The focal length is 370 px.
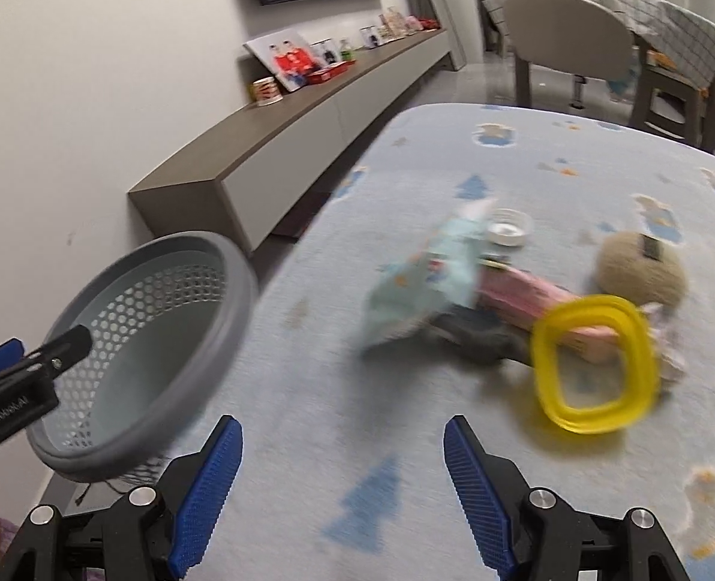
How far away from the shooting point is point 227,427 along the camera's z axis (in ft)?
0.332

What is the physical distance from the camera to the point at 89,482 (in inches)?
7.20

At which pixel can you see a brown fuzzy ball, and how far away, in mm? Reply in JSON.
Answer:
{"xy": [640, 271], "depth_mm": 190}

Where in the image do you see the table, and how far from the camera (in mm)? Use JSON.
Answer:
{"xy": [400, 498], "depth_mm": 159}

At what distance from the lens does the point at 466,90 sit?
2.141 meters

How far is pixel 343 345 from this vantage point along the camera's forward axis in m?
0.234

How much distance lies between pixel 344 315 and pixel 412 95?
2.289 metres

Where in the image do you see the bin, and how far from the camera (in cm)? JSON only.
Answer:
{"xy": [149, 355], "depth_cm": 40.9}

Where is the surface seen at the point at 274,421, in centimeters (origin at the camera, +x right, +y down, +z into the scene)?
(-4.9, 7.6, 20.3)

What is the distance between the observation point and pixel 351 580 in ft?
0.433

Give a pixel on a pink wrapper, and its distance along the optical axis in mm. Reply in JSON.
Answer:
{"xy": [532, 301], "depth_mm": 201}

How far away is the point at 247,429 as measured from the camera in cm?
20.2

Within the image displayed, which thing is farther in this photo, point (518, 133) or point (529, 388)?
point (518, 133)

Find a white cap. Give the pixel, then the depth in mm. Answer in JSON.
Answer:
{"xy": [509, 225], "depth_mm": 292}

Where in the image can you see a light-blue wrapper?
[424,288]

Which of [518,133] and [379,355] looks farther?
[518,133]

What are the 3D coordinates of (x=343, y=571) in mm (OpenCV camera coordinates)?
(-5, 130, 136)

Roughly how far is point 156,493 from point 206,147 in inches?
36.18

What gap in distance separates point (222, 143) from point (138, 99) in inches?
10.63

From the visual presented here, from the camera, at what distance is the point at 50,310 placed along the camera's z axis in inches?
23.35

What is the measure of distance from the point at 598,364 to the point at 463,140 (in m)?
0.338

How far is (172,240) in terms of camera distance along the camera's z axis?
1.163 ft
